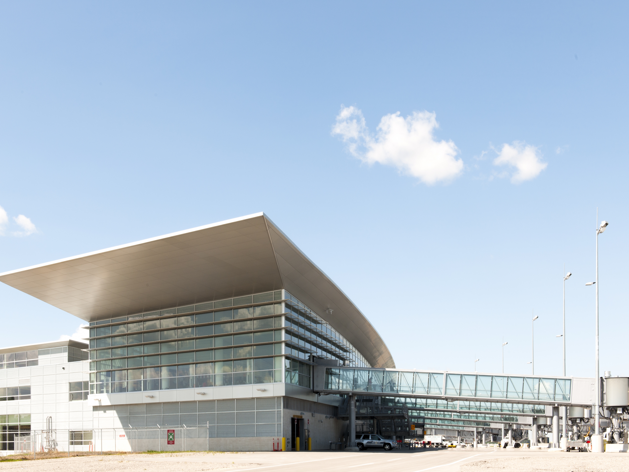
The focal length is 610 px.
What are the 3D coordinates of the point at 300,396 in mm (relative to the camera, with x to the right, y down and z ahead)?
(-1029, 11873, 45154)

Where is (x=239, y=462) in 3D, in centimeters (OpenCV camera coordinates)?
(-334, 1004, 2714)

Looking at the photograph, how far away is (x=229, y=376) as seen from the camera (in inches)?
1759

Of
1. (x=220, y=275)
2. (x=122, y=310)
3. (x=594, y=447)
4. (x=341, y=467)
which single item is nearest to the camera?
(x=341, y=467)

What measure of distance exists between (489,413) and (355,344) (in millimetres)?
17873

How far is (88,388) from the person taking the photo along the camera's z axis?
5202 cm

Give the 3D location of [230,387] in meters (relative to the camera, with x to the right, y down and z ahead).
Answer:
(-6.07, 10.95, 44.18)

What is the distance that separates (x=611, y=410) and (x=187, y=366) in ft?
95.7

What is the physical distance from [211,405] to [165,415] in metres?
4.49

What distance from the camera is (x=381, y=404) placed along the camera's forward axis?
2549 inches

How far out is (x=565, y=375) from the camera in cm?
4653

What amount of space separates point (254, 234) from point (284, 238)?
2.07 metres

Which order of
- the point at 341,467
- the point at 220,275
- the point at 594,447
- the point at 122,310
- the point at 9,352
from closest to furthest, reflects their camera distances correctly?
the point at 341,467 < the point at 594,447 < the point at 220,275 < the point at 122,310 < the point at 9,352

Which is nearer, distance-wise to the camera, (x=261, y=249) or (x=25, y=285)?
(x=261, y=249)

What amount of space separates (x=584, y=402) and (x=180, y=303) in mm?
30804

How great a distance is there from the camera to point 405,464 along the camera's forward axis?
26.0 meters

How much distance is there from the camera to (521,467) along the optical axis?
839 inches

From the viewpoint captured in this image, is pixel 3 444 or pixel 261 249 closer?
pixel 261 249

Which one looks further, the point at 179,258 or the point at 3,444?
the point at 3,444

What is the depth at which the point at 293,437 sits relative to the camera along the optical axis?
144ft

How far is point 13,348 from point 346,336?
106 feet

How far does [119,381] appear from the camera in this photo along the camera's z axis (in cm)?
4999

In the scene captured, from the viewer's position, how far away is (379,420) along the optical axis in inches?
2827
